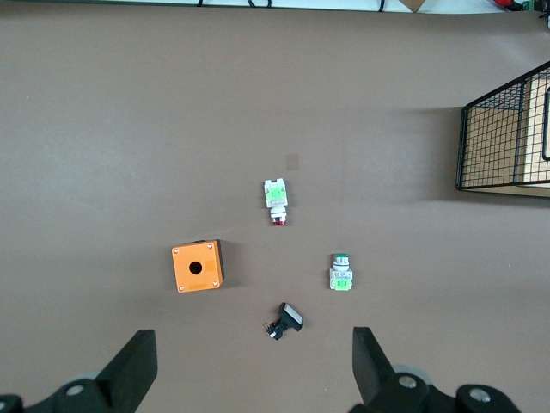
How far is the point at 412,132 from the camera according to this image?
0.619 metres

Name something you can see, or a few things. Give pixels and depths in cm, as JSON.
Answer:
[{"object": "red button", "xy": [276, 198], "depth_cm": 59.6}, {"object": "green-white switch", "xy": [340, 273], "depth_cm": 59.4}, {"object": "orange box", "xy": [198, 266], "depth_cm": 56.1}]

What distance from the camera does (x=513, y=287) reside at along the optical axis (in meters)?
0.626

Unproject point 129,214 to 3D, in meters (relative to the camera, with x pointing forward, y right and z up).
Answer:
(0.614, -0.275, -0.008)

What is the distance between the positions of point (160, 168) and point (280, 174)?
0.729ft

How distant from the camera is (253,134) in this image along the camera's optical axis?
0.614m

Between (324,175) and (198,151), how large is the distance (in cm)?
23.8

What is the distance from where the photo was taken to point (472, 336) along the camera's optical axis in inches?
24.70

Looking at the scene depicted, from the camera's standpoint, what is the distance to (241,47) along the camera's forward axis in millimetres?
610

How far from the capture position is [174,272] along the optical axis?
0.618 metres

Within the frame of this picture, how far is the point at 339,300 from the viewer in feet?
2.043

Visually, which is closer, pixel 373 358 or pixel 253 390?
pixel 373 358

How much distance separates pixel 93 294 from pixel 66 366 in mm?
146

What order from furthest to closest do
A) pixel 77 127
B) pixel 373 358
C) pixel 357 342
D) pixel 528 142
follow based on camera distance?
pixel 77 127, pixel 528 142, pixel 357 342, pixel 373 358

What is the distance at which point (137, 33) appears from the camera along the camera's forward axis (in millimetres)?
607

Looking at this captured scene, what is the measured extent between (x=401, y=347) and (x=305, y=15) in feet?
2.113

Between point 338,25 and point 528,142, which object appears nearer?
point 528,142

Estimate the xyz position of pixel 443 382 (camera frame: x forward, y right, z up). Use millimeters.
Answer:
(629, 317, -328)
